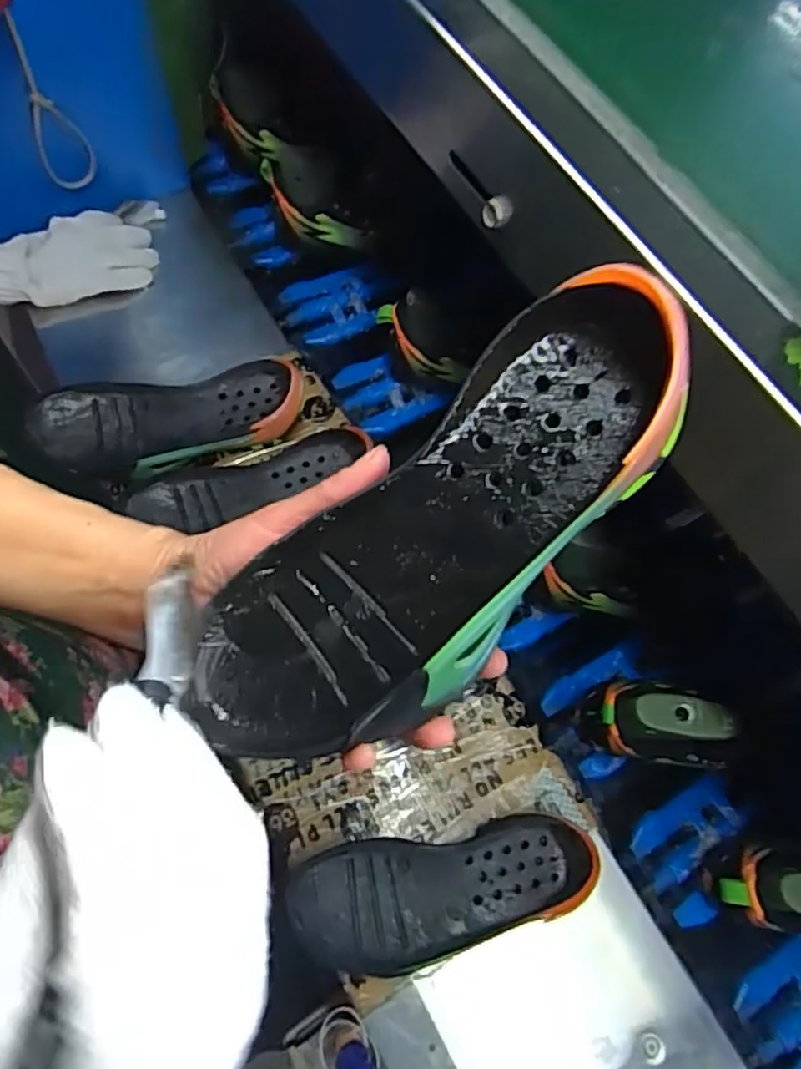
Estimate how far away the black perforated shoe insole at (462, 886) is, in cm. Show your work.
Edges: (289, 922), (599, 868)
Physical span ≈ 24.9 cm
Apparent span = sqrt((599 - 289)^2 + (922 - 868)^2) = 315 px
Focal length ≈ 660 px
Depth = focal length * physical span / apparent span = 660 * 24.9 / 315 = 52.2 cm
